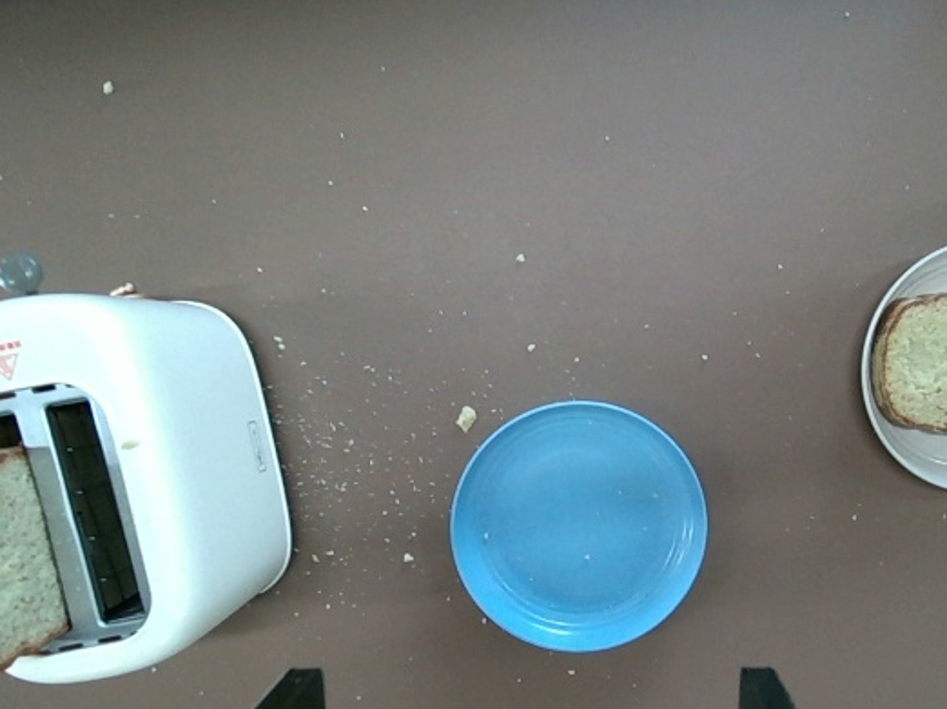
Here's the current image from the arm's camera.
### Need the closer of the white toaster at pixel (x=131, y=405) and the blue plate at pixel (x=579, y=508) to the camera.
white toaster

### check: width of the blue plate at pixel (x=579, y=508) < 30 cm? (Y/N)
Y.

